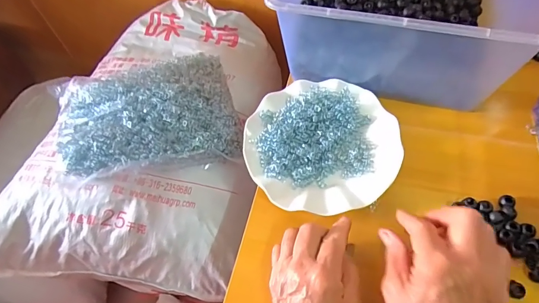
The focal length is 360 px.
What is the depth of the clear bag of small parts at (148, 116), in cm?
54.7
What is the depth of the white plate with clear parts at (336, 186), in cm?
43.5
